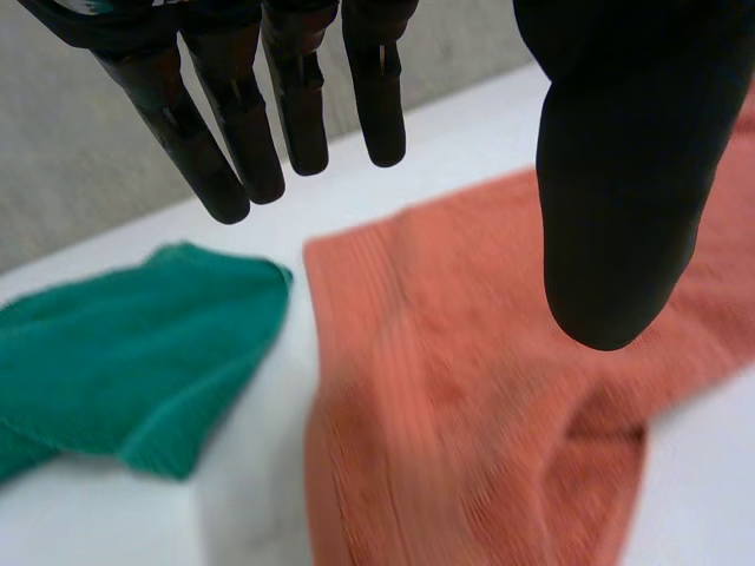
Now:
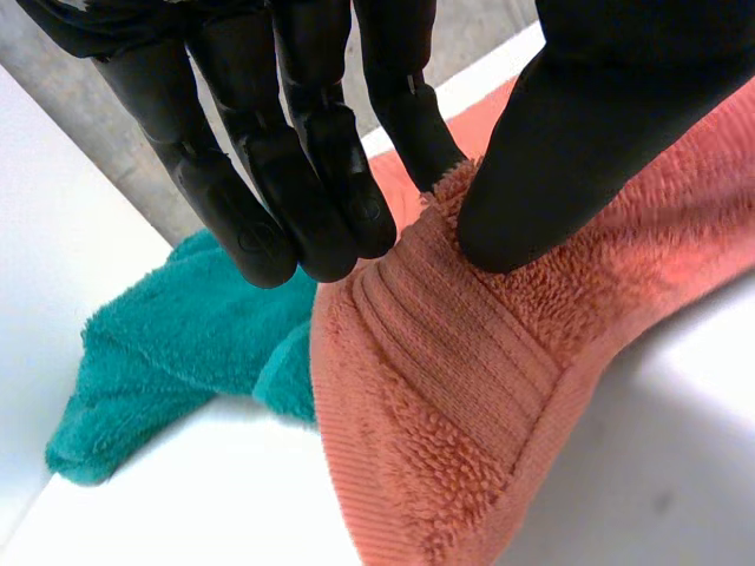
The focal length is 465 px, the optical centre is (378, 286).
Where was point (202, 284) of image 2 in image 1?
[61, 355]
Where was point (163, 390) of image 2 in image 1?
[13, 452]
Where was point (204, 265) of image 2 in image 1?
[61, 335]
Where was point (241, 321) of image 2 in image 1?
[107, 393]
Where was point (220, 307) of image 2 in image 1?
[84, 378]
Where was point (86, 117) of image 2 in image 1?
out of view
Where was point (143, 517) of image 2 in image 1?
out of view
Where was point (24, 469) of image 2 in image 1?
out of view
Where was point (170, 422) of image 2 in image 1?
[9, 480]
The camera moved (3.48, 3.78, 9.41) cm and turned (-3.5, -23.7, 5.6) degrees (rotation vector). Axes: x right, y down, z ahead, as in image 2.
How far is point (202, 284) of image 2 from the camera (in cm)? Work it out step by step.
Same point in image 1: (61, 355)
Lens distortion: small
Corrected for the turn = (61, 355) rotated by (3.5, 23.7, -5.6) degrees = (297, 334)
Disparity in x = 297 − 202 = 95 px
Pixels from centre = 297 − 378 = -81 px
Depth = (focal length × move right − pixels from centre × move ahead) ÷ disparity = (465 × 3.48 − (-81) × 9.41) ÷ 95 = (1618.2 − (-762.21)) ÷ 95 = 2380.41 ÷ 95 = 25.1 cm
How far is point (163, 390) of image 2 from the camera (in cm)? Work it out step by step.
Same point in image 1: (13, 452)
Lens distortion: small
Corrected for the turn = (13, 452) rotated by (3.5, 23.7, -5.6) degrees = (274, 413)
Disparity in x = 274 − 163 = 111 px
Pixels from centre = 274 − 378 = -104 px
Depth = (focal length × move right − pixels from centre × move ahead) ÷ disparity = (465 × 3.48 − (-104) × 9.41) ÷ 111 = (1618.2 − (-978.64)) ÷ 111 = 2596.84 ÷ 111 = 23.4 cm
